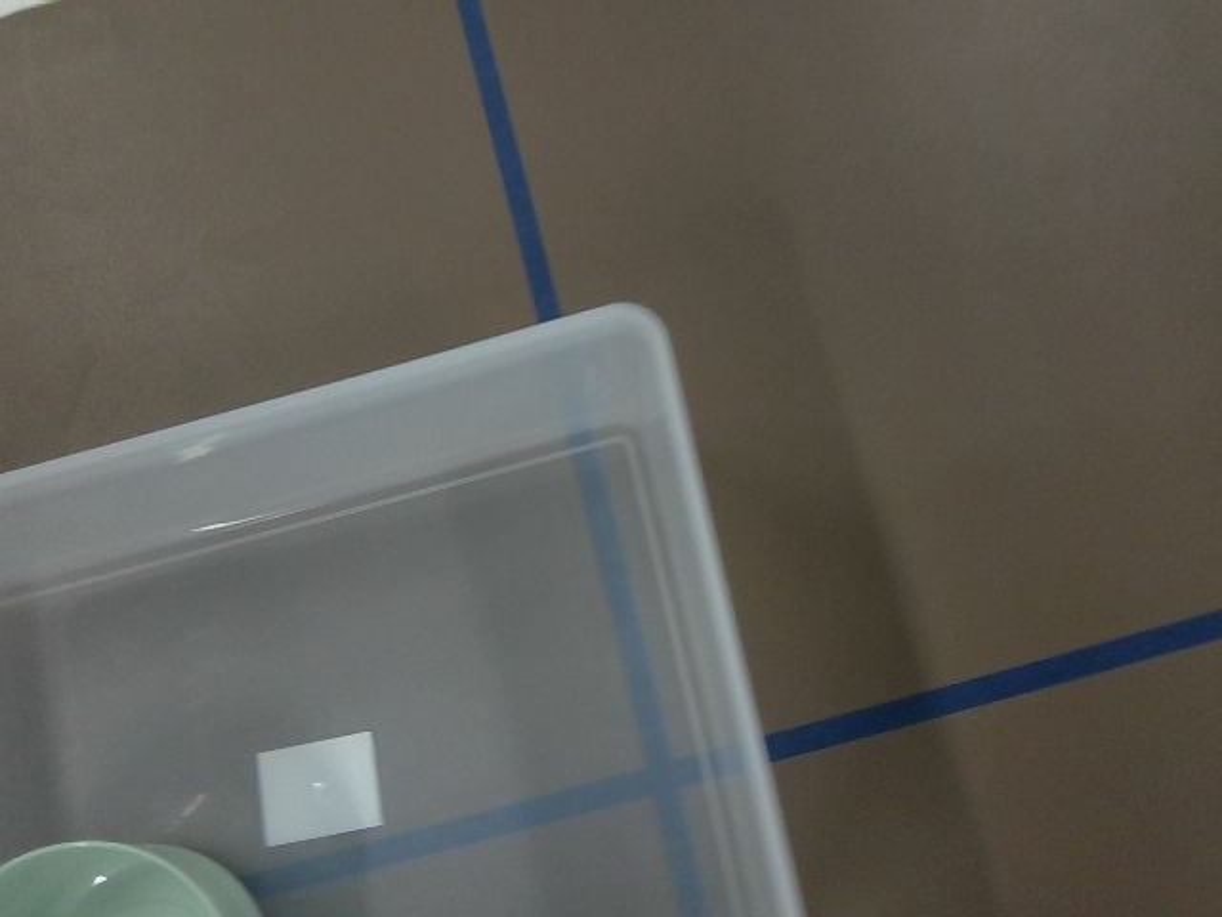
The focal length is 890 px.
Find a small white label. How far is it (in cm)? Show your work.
Pixel: (319, 791)
Opposite edges: (261, 800), (377, 778)
Size in pixels = √((377 - 261)² + (800 - 778)²) = 118 px
Real size ≈ 4.2 cm
Distance from the camera = focal length × real size / size in pixels = 890 × 4.2 / 118 = 31.7 cm
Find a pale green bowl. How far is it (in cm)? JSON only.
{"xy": [83, 877], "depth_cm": 30.3}
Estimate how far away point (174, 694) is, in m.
0.316
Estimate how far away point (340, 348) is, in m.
0.333
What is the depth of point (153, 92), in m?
0.358
